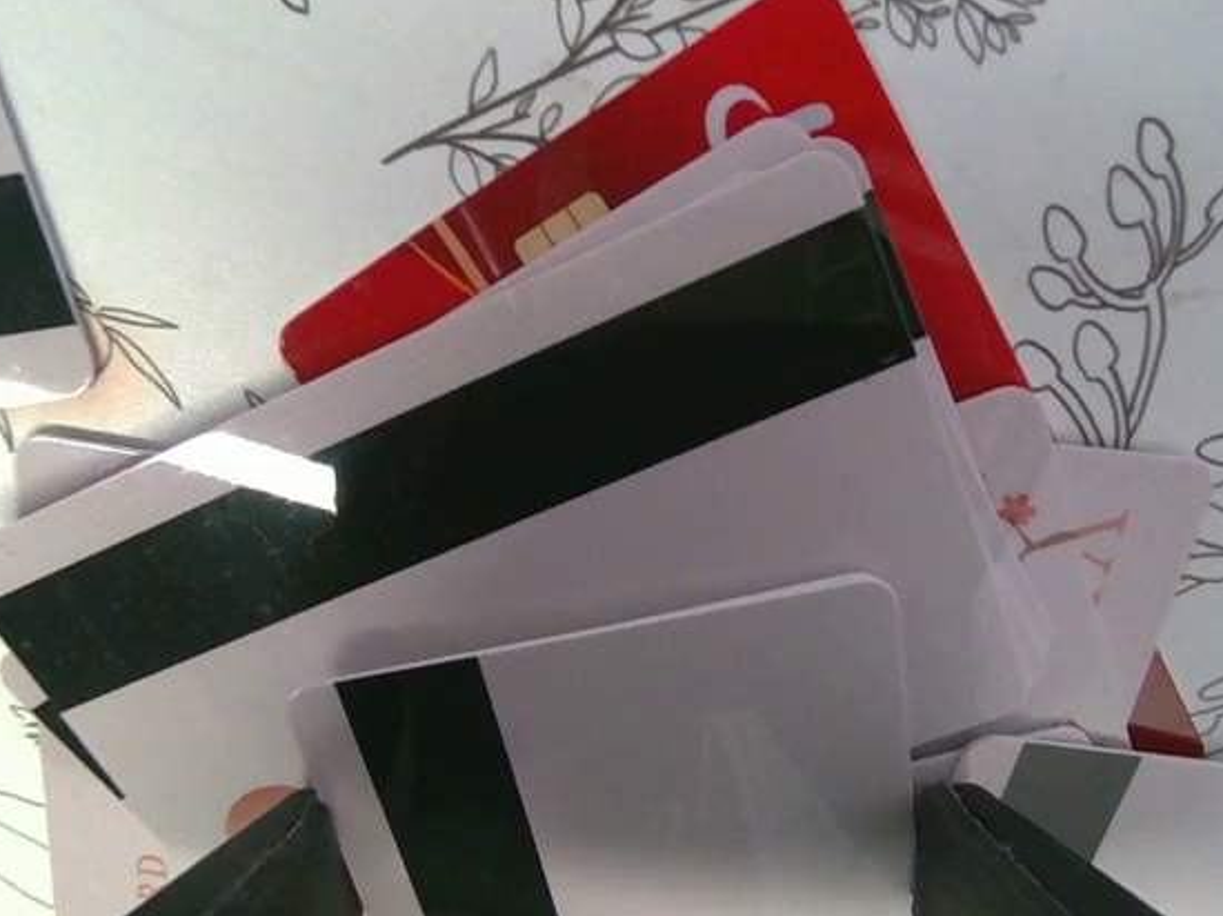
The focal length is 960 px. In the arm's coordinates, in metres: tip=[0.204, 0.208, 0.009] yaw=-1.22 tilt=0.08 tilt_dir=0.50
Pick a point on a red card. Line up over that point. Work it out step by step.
Red card: pixel (743, 78)
Where the gripper would land: (645, 839)
Offset right in the picture ≈ 0.009 m
Offset up in the picture ≈ 0.070 m
Picture right, in the arm's axes = (cos(yaw), sin(yaw)) = (cos(-1.22), sin(-1.22)) = (0.344, -0.939)
Picture up, in the arm's axes = (-sin(yaw), cos(yaw)) = (0.939, 0.344)
Move = offset right * picture right + offset up * picture up = 0.009 * (0.344, -0.939) + 0.070 * (0.939, 0.344) = (0.069, 0.016) m
Goal = tip + move = (0.204, 0.208) + (0.069, 0.016) = (0.273, 0.224) m
Distance to move = sqrt(0.069^2 + 0.016^2) = 0.071 m
Lined up before the move (within 0.02 m)? 0.071 >= 0.02, so no
